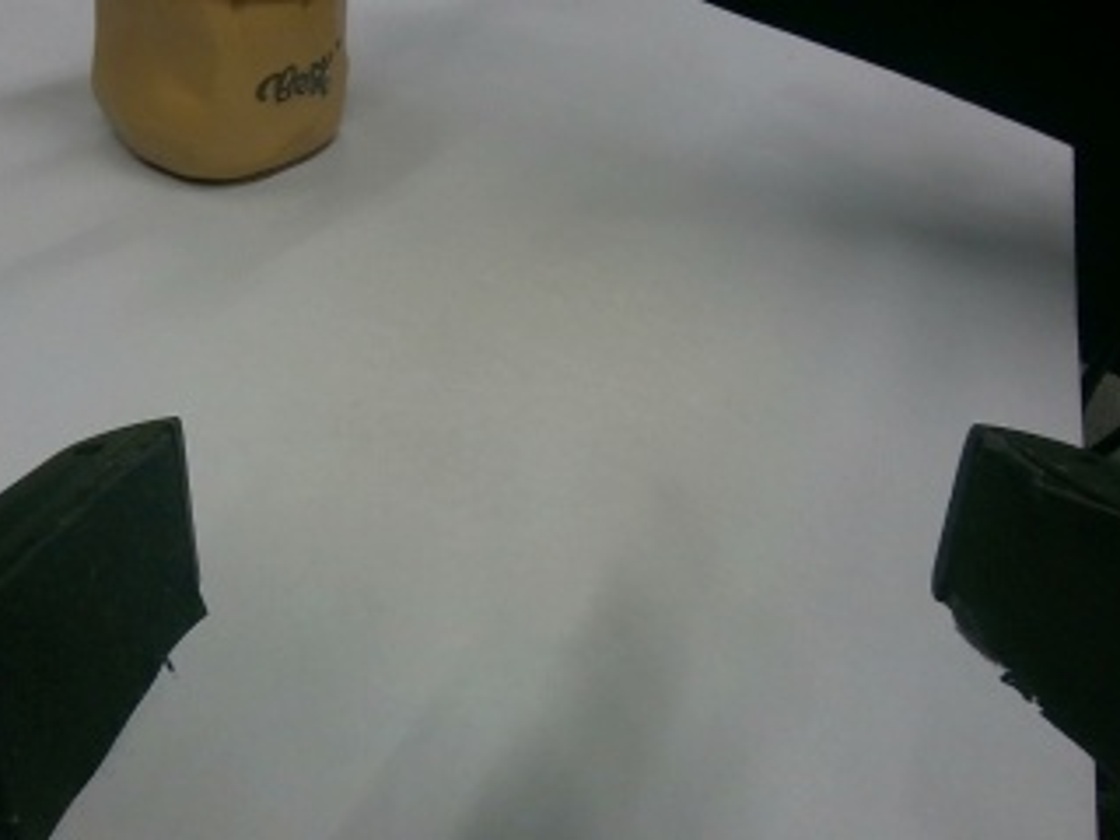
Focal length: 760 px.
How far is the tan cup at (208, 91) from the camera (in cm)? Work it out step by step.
Real size: about 8.0 cm
Endpoints: (96, 91), (344, 91)
Apparent size = 344 - 96 = 248 px
Distance = focal length * real size / apparent size = 760 * 8.0 / 248 = 24.5 cm
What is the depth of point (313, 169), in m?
0.274
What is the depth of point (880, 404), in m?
0.243
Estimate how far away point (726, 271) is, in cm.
28.0
